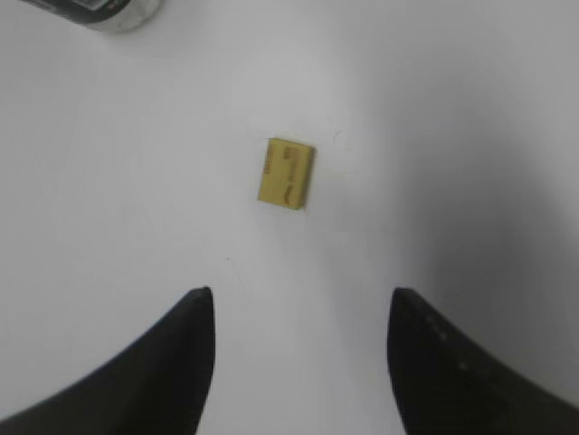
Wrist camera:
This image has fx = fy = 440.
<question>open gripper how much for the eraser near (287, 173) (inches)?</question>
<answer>0.9 in.</answer>
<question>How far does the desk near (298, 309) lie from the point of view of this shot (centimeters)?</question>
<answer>23.0 cm.</answer>
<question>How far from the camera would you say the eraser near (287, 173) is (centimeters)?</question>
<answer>21.3 cm.</answer>
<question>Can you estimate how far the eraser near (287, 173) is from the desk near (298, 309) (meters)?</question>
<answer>0.071 m.</answer>
